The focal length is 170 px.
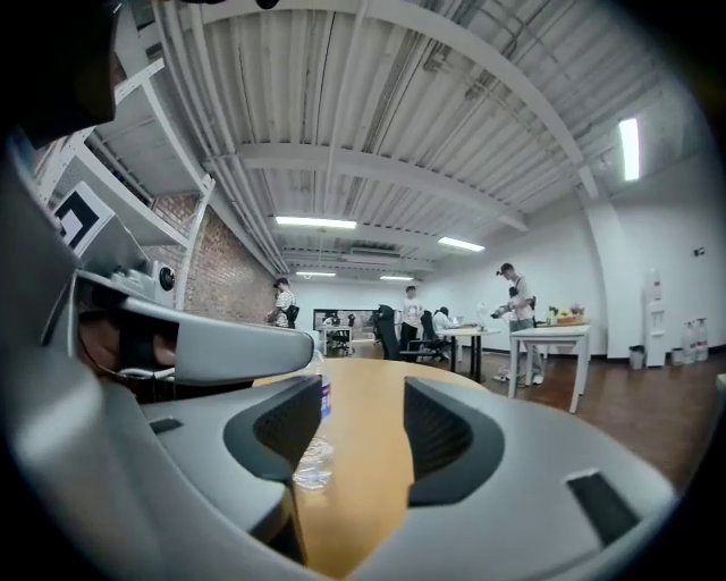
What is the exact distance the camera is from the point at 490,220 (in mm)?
2899

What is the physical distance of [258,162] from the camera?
1428mm

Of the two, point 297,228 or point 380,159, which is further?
point 297,228

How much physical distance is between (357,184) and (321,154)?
31.72 inches

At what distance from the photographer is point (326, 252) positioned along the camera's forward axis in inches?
171.45

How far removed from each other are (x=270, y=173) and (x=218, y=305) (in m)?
2.00

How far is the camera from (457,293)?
4.37 meters

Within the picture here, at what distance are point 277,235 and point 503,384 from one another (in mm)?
4854

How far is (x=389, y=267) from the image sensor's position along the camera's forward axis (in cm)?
487.6

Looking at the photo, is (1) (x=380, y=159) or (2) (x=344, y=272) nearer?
(1) (x=380, y=159)

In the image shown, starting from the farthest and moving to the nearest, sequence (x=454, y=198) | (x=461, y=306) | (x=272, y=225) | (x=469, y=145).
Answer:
(x=461, y=306) > (x=272, y=225) > (x=454, y=198) > (x=469, y=145)

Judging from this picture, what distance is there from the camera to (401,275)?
509.5 centimetres

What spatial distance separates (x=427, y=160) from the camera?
1.79 meters

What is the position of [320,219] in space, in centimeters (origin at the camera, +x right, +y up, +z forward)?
(-56.5, 97.0, 221.6)

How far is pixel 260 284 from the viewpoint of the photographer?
368.3cm

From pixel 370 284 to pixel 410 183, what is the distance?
3.40 meters

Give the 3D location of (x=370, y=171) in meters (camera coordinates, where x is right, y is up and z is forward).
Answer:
(0.102, 1.353, 1.725)
